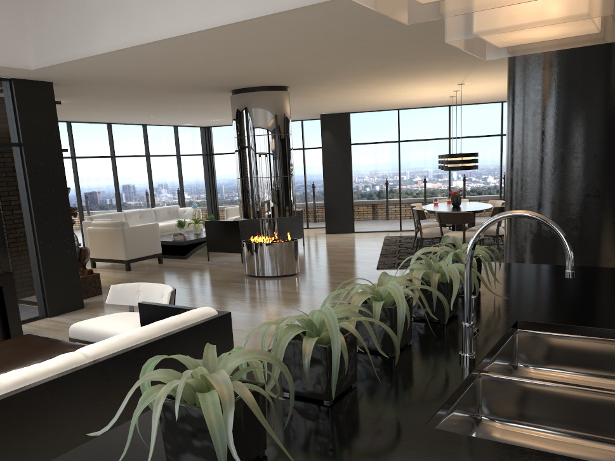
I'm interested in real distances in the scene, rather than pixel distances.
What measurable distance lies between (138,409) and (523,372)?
140 cm

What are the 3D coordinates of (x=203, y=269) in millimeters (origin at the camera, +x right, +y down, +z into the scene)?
(-1749, 664, 9393)

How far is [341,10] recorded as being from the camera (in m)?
4.33

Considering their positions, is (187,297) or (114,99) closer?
(187,297)

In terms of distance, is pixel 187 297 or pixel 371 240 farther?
pixel 371 240

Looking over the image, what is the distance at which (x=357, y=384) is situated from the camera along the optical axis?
142cm

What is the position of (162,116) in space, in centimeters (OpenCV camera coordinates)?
(-290, -227, 1150)

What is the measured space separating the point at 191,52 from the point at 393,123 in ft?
26.1

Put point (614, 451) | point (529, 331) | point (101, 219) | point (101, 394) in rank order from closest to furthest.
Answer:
point (614, 451) < point (529, 331) < point (101, 394) < point (101, 219)

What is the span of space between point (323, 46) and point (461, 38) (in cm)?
368

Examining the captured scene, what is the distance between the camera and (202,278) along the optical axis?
8.61 m

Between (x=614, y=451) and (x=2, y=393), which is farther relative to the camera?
(x=2, y=393)

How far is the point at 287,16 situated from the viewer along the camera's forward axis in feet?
14.5

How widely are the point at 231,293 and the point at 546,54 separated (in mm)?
4957

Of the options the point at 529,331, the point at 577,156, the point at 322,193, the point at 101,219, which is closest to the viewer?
the point at 529,331

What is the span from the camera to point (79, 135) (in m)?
11.7

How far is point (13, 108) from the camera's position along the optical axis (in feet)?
20.9

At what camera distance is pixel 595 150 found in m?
3.65

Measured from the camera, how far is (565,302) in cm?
210

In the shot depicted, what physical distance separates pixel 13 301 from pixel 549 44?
5.27 meters

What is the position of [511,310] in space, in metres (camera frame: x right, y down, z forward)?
(0.75, 0.29, 2.04)

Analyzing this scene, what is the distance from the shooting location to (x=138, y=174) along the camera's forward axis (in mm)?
12987

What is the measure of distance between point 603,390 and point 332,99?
9167 mm
